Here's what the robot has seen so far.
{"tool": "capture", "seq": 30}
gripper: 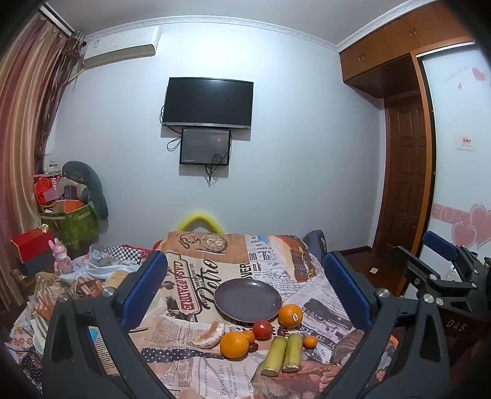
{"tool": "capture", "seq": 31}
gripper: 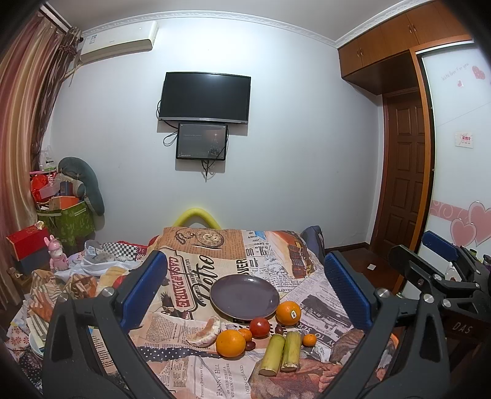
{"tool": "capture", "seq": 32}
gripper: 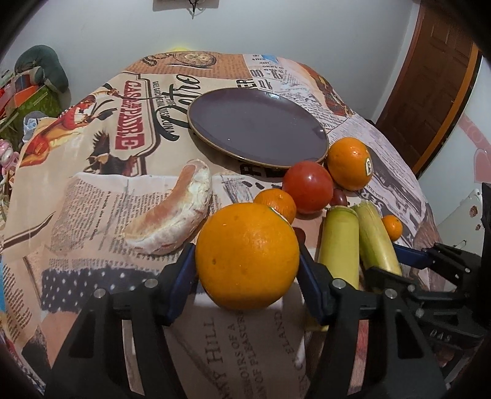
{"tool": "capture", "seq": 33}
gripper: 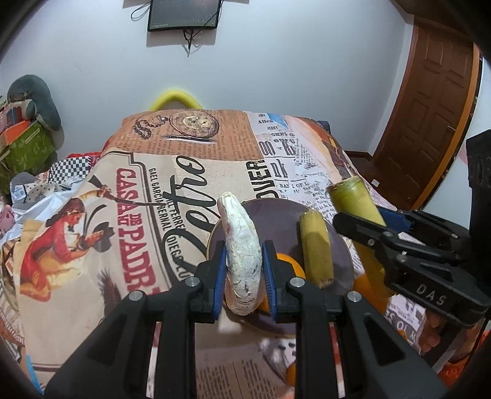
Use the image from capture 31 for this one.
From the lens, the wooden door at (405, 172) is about 1.50 meters away.
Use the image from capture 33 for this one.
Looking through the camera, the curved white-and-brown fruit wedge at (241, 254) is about 0.11 meters away.
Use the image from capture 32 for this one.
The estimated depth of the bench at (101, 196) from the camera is 0.14 meters.
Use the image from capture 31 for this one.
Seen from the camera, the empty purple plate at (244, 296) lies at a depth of 0.48 meters.
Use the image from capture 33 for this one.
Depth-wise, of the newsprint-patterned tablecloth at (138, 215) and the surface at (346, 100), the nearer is the newsprint-patterned tablecloth at (138, 215).
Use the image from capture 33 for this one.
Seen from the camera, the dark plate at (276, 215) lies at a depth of 0.27 meters.
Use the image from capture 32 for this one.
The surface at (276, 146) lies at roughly 0.22 meters from the camera.
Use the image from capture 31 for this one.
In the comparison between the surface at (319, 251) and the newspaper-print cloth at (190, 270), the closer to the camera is the newspaper-print cloth at (190, 270).
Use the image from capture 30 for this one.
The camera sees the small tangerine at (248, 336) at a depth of 0.33 meters.
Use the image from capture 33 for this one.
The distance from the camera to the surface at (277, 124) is 0.49 meters.
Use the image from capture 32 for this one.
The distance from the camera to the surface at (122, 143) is 0.18 meters.
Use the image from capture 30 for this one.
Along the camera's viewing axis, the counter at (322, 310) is 0.45 meters out.
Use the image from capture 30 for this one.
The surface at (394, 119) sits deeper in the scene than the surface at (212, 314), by 1.18 meters.
